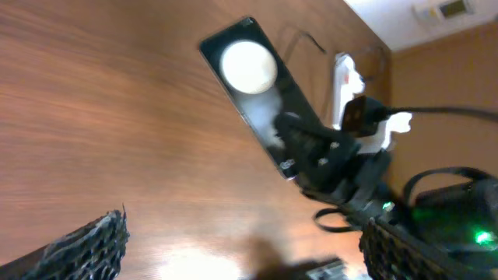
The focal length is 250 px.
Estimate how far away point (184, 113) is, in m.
0.39
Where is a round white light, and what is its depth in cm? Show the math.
Position in the image: (247, 63)
Opposite edges: (221, 67), (276, 67)
Span in pixels = 276 - 221 = 55 px
Real span ~ 5.6 cm
Depth = focal length * real span / span in pixels = 250 * 5.6 / 55 = 25.5 cm
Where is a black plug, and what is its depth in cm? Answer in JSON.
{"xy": [366, 112], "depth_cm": 27.5}
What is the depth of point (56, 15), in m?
0.28
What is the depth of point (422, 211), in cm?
24.1
